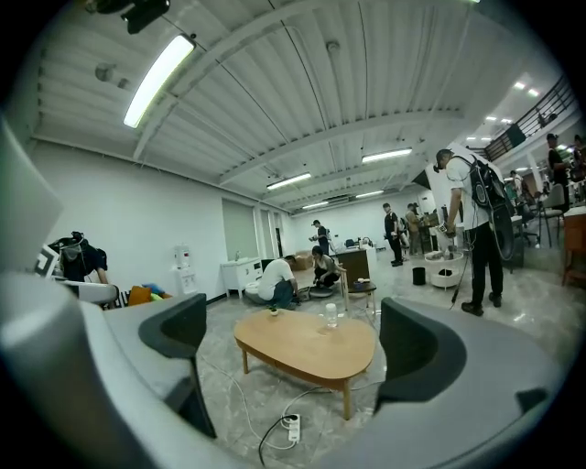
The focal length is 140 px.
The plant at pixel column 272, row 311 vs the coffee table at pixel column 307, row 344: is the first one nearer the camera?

Nope.

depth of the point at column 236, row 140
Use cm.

202.1 cm.

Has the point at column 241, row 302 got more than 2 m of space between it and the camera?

Yep.

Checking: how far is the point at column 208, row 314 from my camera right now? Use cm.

199.1 cm.

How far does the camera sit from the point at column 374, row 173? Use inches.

157.4 in.

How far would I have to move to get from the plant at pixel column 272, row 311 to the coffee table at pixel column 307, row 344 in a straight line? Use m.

0.483 m.

